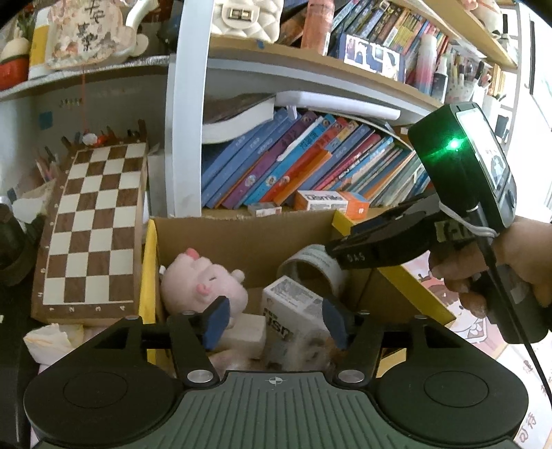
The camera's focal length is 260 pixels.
1. depth of the cardboard box at (241, 235)
In cm, please. Roughly is fine.
Around 30 cm
2. Let me know the depth of the white printed carton at (293, 311). In cm, please. Roughly is fine.
Around 26 cm
3. closest to cam between the pink plush pig at (200, 283) and the white shelf post at (179, 114)?
The pink plush pig
4. Is the chessboard at (92, 225) in excess of 44 cm from the lens?
No
5. Say the depth of pixel (181, 177). In cm, please. Roughly is fine.
Around 33 cm
